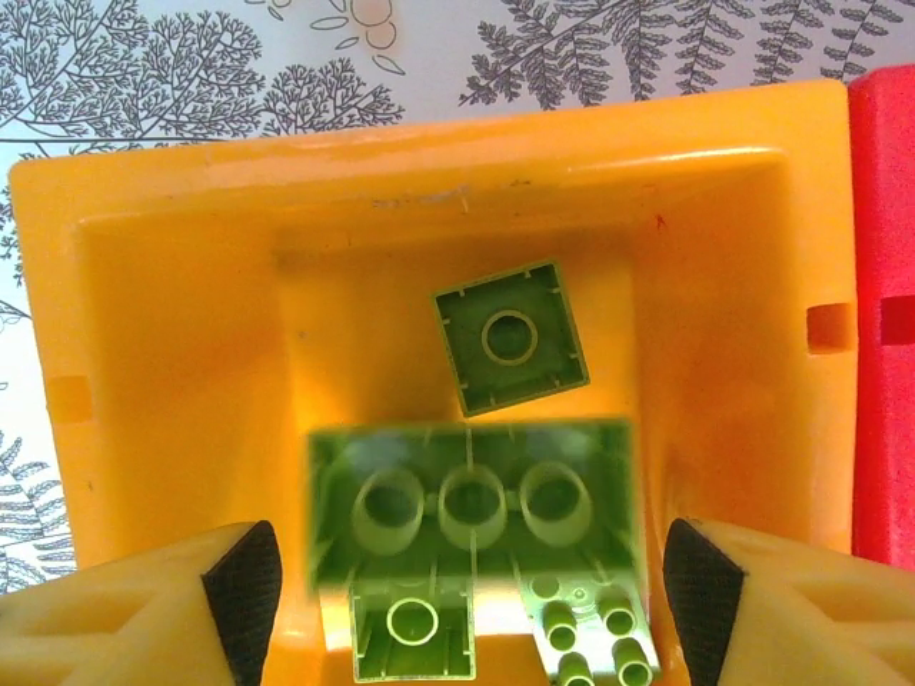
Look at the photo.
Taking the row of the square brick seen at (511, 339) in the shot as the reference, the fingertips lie below it.
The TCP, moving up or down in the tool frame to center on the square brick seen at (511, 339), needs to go 0.014 m up.
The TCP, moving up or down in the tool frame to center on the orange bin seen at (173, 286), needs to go 0.038 m up.
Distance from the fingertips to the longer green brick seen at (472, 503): 0.055 m.
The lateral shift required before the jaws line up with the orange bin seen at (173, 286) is 0.053 m to the left.
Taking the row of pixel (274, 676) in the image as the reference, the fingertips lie above it.
